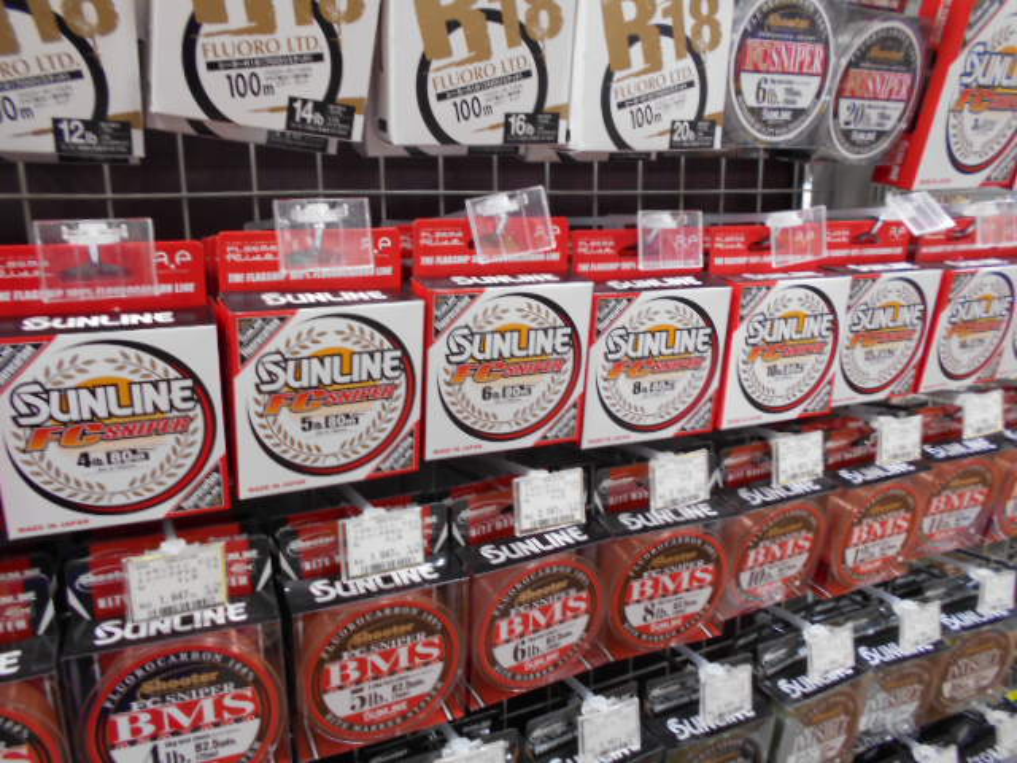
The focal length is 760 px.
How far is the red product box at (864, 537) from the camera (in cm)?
61.3
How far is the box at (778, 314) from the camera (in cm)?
51.6
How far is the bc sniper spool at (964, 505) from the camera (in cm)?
62.4
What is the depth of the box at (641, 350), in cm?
47.8
